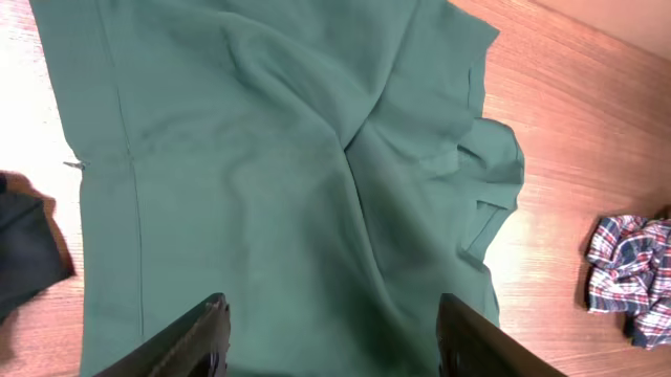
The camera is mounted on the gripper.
<question>What's the approach distance from the fingertips to the dark cloth located at (x=34, y=268)? Reply in plain English.</question>
<answer>Approx. 4.7 inches.</answer>
<question>Left or right: where is the green cloth located at (x=301, y=182) relative to the jaws? Reply in plain English.</question>
<answer>I'm going with left.</answer>
<question>Tell me the distance from the camera to the green cloth located at (x=301, y=182). Reply in plain English.</question>
<answer>Roughly 13.2 inches.</answer>
<question>The dark cloth located at (x=34, y=268) sits on which side of the fingers, left or right? Reply in plain English.</question>
<answer>Left!</answer>
